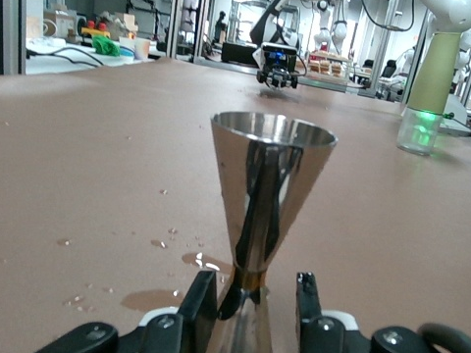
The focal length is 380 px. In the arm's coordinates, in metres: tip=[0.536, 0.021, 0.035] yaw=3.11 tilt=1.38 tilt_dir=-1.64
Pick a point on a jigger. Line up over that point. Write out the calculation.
Jigger: at (271, 157)
Where the gripper would land: (255, 305)
Offset right in the image ≈ -0.004 m
Offset up in the image ≈ -0.020 m (measured in the arm's xy plane; from this camera angle, the point appears above the landing spot)
Image right, in the arm's axes = (cos(yaw), sin(yaw)) = (cos(3.11), sin(3.11)) = (-1.000, 0.032)
Image up, in the arm's axes = (-sin(yaw), cos(yaw)) = (-0.032, -1.000)
Move = offset right × image right + offset up × image up = -0.004 × (-1.000, 0.032) + (-0.020) × (-0.032, -1.000) = (0.005, 0.020) m
Goal = tip + move = (0.536, 0.021) + (0.005, 0.020) = (0.541, 0.041) m
Length of the move = √(0.005² + 0.020²) = 0.021 m
Lined up already (within 0.02 m)? 0.021 ≥ 0.02, so no
